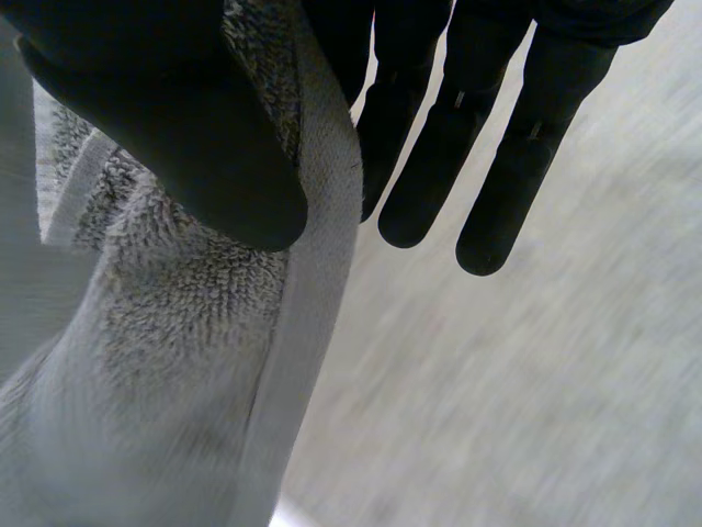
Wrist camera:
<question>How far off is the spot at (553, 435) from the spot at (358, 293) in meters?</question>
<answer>0.265</answer>
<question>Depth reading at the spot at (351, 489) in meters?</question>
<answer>0.495</answer>
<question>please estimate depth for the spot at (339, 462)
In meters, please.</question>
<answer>0.506</answer>
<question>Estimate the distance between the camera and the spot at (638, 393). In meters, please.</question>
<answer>0.417</answer>
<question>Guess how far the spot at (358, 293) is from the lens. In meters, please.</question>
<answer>0.552</answer>
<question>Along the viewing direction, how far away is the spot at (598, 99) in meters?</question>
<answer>0.495</answer>
